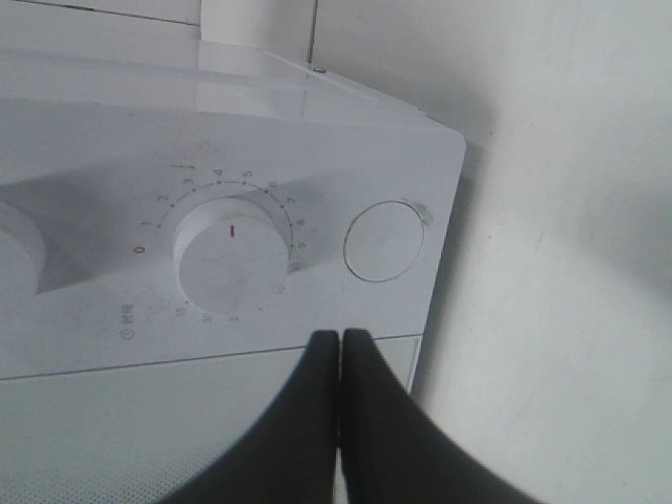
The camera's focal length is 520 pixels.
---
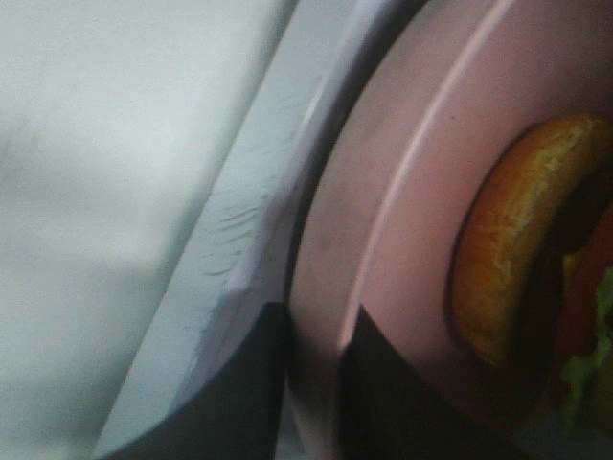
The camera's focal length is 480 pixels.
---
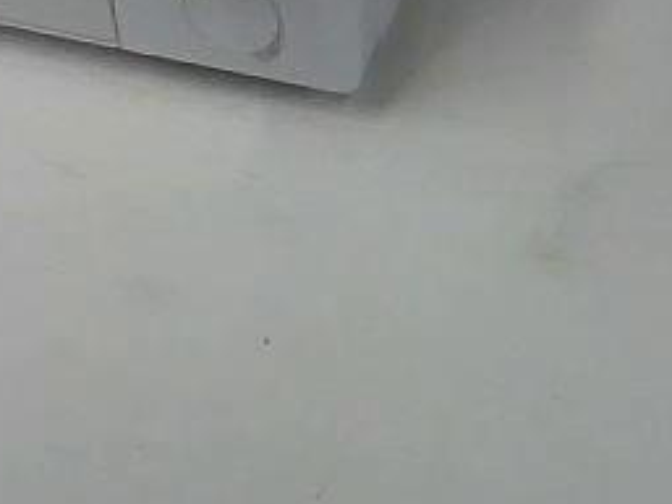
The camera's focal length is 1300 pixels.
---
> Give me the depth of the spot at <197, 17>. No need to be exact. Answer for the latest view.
About 475 millimeters
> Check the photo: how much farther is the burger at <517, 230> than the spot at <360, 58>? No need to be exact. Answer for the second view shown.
About 37 millimeters
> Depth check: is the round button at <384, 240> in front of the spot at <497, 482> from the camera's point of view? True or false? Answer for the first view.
False
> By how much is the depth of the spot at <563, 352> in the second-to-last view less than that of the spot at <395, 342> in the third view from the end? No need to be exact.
80 millimeters
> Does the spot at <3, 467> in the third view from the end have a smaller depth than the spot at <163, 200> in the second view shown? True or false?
False
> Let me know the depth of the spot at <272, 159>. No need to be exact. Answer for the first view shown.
About 180 millimeters
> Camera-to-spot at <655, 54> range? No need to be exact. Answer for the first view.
About 152 millimeters
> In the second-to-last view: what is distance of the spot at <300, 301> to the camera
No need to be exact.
About 107 millimeters
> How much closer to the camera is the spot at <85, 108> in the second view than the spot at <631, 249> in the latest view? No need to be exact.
322 millimeters
